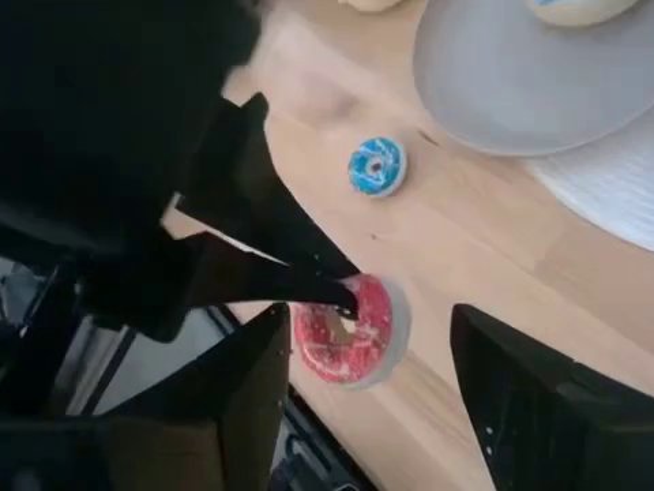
What's the remaining forward stroke to the small blue donut?
Around 25.8 cm.
